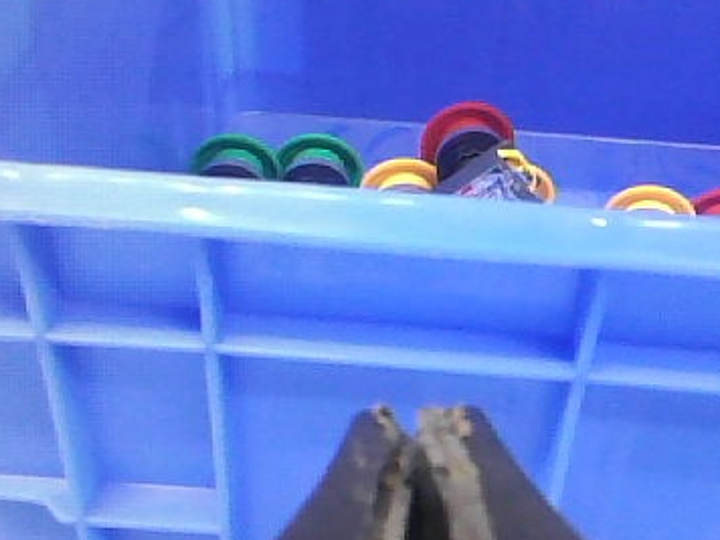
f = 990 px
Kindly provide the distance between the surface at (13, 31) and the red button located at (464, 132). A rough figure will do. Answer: 7 inches
